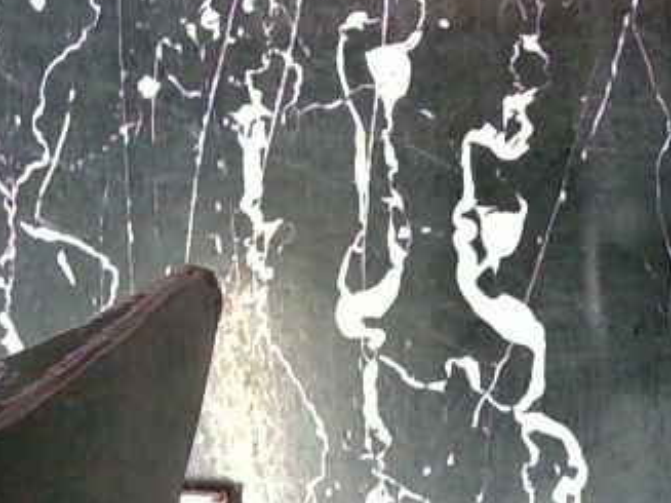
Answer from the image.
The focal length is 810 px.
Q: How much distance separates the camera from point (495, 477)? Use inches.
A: 9.8 in
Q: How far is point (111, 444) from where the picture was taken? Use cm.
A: 11.0 cm
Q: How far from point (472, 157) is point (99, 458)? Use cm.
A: 16.8 cm
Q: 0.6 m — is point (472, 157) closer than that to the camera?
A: yes
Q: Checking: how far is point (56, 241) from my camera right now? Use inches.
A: 11.0 in
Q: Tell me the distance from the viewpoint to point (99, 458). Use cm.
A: 10.7 cm
